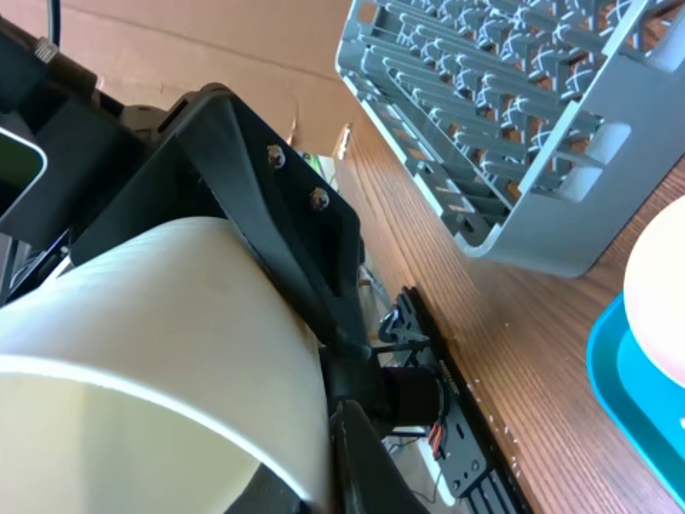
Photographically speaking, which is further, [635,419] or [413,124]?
[413,124]

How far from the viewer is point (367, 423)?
81 mm

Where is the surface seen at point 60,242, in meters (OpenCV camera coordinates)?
(-0.095, -0.005, 0.152)

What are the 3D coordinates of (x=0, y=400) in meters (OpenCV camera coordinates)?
(-0.066, 0.028, 0.086)

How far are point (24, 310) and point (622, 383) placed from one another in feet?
1.263

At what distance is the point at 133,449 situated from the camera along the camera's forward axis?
4.20 inches

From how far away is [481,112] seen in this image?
52.2 cm

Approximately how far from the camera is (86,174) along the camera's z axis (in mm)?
151

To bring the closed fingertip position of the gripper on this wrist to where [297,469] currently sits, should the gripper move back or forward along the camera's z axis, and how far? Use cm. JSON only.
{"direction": "back", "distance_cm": 3.1}

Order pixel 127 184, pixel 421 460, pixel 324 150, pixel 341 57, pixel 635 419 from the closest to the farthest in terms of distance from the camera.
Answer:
1. pixel 127 184
2. pixel 635 419
3. pixel 421 460
4. pixel 341 57
5. pixel 324 150

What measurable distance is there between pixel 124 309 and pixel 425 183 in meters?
0.395

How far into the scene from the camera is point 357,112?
866mm

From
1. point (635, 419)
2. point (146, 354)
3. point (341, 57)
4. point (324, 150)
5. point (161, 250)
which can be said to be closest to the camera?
point (146, 354)

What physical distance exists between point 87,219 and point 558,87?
40.7 cm

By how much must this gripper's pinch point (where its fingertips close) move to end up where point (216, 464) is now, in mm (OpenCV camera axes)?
(-27, 15, 13)

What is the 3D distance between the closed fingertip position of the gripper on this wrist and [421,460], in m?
0.489

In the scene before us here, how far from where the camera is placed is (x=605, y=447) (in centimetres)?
35.4

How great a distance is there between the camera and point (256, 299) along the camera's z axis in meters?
0.091

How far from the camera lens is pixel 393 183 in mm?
709

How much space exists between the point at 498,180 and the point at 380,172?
0.302 m

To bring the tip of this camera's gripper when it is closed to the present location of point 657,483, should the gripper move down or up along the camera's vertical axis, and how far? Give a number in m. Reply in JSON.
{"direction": "down", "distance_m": 0.119}

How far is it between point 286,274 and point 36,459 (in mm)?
65

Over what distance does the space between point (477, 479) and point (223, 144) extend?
432mm

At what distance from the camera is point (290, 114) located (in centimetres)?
86.9

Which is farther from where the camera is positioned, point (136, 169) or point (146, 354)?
point (136, 169)

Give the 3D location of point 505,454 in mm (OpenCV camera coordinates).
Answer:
(155, 187, 443)

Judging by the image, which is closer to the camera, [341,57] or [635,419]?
[635,419]
